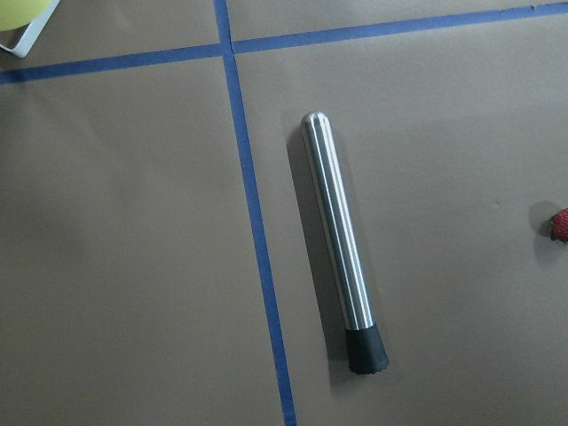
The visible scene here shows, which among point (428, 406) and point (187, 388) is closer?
point (187, 388)

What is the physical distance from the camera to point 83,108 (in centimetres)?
31.4

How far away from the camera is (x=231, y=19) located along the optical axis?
1.066 ft

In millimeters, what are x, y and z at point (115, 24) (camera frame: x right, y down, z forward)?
(-129, -146, 315)

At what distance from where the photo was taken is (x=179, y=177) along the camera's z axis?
323 millimetres

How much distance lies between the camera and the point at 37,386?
313 mm

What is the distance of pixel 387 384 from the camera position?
346mm

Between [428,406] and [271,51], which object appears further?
[428,406]

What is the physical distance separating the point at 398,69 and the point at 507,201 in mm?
147

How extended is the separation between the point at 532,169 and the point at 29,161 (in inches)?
16.13

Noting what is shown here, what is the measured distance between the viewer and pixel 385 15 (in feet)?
1.114

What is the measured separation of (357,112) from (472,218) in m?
0.134

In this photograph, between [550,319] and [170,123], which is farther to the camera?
[550,319]

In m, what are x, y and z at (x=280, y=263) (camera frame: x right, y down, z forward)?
(-0.003, 0.039, 0.334)

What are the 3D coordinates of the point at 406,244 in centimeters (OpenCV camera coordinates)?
(10.2, 2.4, 34.5)

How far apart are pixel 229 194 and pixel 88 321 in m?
0.145

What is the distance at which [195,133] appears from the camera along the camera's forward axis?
0.324 meters

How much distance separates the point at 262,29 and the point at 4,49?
0.188 metres

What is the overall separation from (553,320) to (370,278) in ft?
0.565

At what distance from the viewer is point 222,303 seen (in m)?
0.329

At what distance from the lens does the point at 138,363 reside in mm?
322
